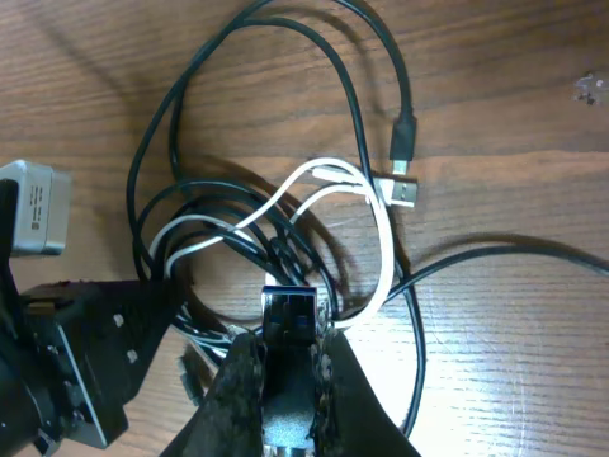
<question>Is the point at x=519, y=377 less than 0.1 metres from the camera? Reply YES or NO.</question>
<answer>NO</answer>
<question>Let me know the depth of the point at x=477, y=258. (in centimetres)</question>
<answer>22.3 centimetres</answer>
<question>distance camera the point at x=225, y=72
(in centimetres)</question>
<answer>25.7 centimetres</answer>
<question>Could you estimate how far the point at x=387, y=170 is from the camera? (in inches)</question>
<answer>9.2 inches</answer>
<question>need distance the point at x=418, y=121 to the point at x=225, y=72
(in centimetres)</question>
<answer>12.3 centimetres</answer>
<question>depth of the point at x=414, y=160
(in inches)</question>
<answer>9.0 inches</answer>
